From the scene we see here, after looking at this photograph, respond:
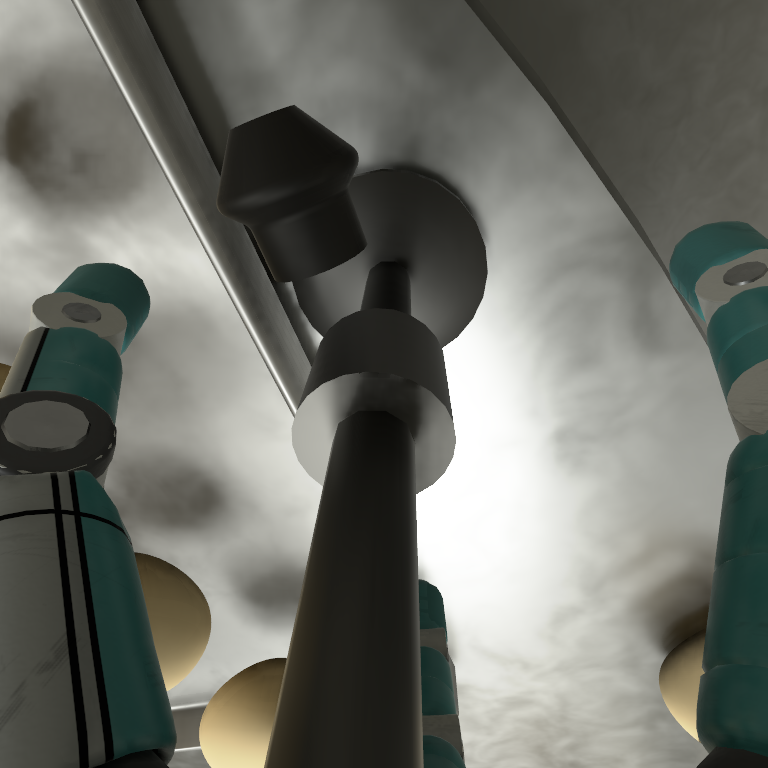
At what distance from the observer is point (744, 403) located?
0.220 ft

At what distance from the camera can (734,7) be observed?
0.830m

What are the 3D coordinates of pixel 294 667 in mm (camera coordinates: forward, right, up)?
(69, -13, -42)

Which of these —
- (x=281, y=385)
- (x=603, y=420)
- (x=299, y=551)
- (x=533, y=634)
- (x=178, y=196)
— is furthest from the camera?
(x=533, y=634)

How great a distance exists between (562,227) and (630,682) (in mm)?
444

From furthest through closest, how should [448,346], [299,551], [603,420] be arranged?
[299,551], [603,420], [448,346]

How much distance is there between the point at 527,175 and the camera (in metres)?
0.220

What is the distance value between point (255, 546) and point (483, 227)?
278mm

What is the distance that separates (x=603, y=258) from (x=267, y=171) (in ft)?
0.645

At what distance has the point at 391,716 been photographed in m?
0.063

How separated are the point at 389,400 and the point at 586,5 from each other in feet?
3.448

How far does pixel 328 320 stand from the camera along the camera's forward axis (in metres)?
0.248

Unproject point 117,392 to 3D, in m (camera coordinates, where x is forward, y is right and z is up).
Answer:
(0.089, -0.050, -0.002)

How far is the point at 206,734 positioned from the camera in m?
0.315

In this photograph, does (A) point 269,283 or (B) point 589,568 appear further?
(B) point 589,568

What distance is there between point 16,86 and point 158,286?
9.8 centimetres

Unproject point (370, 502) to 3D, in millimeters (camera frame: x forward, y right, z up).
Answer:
(93, -3, -23)

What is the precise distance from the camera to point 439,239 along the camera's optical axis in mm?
222

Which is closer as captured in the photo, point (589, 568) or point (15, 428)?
point (15, 428)

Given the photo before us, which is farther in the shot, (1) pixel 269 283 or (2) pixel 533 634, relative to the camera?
(2) pixel 533 634

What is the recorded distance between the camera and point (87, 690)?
4.6 cm

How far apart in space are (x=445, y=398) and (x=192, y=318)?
0.187 metres

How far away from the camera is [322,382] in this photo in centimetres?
11.7
